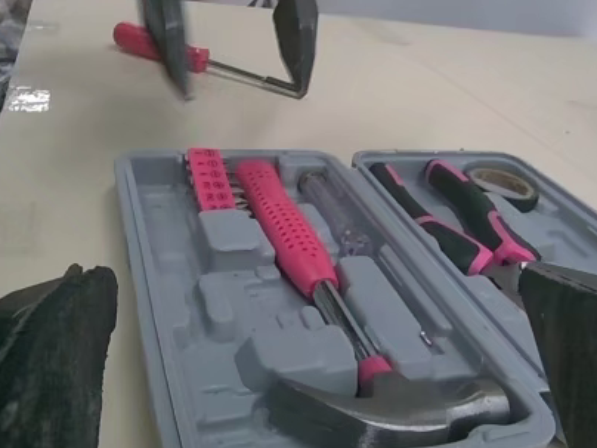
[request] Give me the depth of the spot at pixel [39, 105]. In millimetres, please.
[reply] 368 millimetres
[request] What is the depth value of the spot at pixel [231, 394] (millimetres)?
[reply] 182 millimetres
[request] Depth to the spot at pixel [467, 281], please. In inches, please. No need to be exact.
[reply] 10 inches
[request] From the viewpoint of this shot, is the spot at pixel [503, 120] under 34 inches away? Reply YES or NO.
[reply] YES
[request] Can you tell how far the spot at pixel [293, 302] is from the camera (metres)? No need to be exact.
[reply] 0.23 metres
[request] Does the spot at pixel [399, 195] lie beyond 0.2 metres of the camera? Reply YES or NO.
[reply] YES
